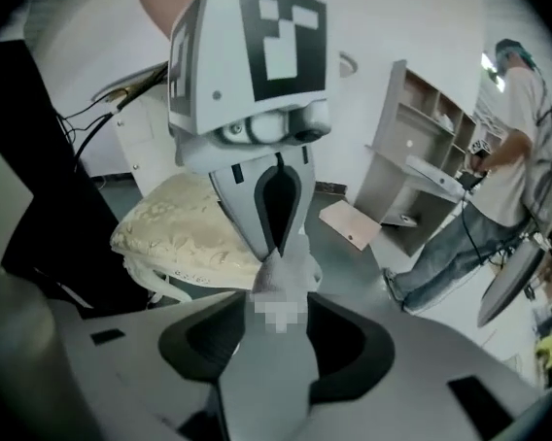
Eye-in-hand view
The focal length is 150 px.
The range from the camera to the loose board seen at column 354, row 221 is 81.1 cm.
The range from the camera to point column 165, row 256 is 17.0 cm.
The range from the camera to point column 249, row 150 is 10.2 cm.
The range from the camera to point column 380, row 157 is 80.9 cm.
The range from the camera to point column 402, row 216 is 101.4 cm.
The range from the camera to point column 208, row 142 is 8.4 cm.
